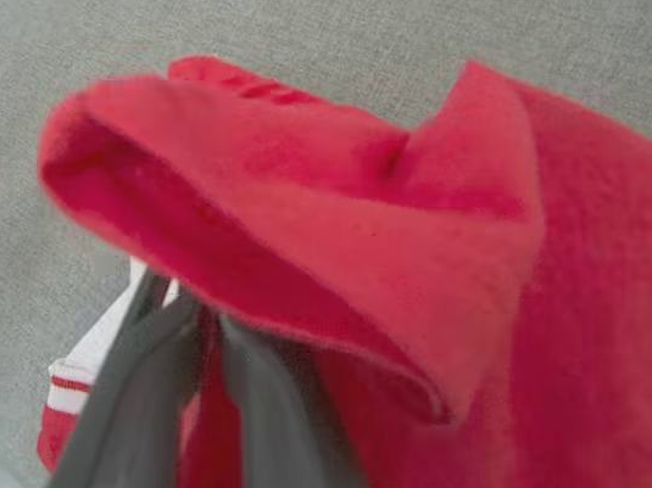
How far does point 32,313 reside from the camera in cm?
23.7

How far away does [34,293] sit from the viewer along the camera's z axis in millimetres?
239

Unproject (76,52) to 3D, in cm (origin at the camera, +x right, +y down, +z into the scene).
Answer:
(-11.8, -9.0, 26.3)

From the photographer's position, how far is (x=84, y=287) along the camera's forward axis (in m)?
0.232

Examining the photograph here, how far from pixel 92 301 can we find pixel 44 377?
0.034 meters

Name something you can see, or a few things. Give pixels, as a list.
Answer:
- red cloth (425, 242)

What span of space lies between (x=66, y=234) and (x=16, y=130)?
0.067 meters

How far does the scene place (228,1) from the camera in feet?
0.797

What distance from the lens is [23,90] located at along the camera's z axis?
10.56 inches

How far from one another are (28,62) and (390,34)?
0.594 ft

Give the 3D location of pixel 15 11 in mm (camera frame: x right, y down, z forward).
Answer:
(-166, -124, 287)

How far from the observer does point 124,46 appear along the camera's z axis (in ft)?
0.833

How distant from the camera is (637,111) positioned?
0.190 m

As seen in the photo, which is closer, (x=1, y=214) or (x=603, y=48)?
(x=603, y=48)

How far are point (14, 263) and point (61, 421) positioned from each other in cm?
8.5

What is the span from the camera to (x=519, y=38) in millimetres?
205

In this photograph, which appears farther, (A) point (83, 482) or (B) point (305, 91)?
(B) point (305, 91)

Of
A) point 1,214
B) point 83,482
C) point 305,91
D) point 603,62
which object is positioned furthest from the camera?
point 1,214
